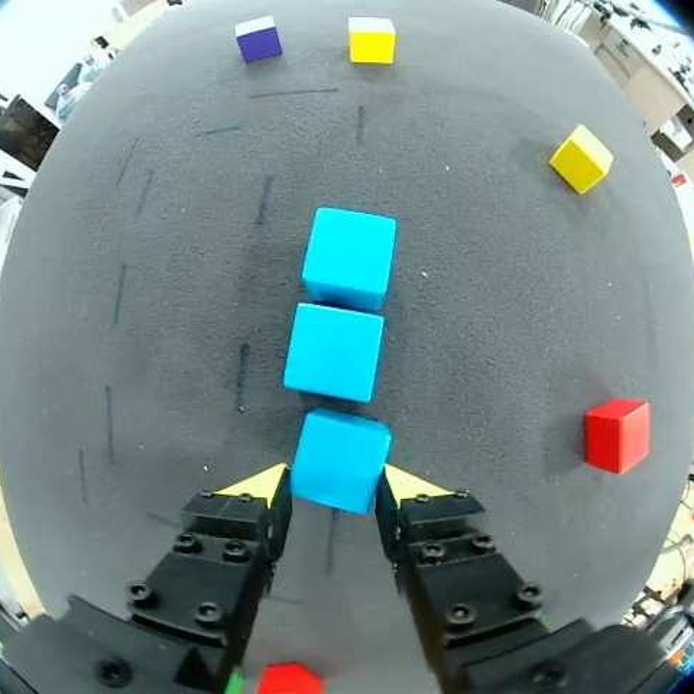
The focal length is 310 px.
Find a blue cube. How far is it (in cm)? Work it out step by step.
Pixel: (350, 249)
Edges: (307, 251), (391, 266)
Apparent span = sqrt((391 - 307)**2 + (266 - 251)**2) = 85 px
Physical span ~ 3.0 cm
Distance = focal length * physical span / apparent span = 310 * 3.0 / 85 = 10.9 cm
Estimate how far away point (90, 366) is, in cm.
13.8
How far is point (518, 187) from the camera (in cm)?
13.0
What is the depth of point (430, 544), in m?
0.060
